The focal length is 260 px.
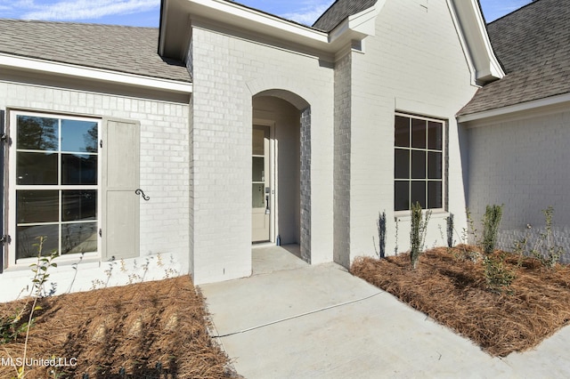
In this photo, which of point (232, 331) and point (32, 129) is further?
point (32, 129)

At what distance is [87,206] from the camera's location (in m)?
3.72

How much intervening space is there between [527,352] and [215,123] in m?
4.49

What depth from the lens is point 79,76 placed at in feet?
11.3

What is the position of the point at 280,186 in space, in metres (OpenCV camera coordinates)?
(-0.09, -0.07, 5.84)

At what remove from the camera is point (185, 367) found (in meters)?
2.17

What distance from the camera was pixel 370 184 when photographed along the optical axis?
4.70 m

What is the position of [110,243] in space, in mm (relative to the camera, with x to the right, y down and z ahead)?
(-2459, 761, 3705)

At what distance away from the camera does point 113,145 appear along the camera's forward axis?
12.2ft

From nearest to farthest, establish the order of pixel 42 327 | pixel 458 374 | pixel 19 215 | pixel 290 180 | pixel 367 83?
pixel 458 374 < pixel 42 327 < pixel 19 215 < pixel 367 83 < pixel 290 180

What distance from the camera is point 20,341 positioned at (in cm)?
255

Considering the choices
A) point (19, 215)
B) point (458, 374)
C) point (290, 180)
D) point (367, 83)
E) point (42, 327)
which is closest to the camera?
point (458, 374)

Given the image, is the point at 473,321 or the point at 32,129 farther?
the point at 32,129

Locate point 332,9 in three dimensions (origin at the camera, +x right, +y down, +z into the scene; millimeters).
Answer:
(1174, -4442, 6461)

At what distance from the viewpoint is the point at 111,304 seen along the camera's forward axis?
127 inches

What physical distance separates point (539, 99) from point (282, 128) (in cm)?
466

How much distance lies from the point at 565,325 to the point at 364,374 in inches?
103

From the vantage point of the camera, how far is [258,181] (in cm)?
579

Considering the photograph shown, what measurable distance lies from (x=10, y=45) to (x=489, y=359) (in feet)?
20.8

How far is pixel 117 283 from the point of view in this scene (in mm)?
3830

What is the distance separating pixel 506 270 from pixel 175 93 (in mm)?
5505

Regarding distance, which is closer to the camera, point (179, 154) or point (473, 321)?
point (473, 321)

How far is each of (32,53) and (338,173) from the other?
15.1ft
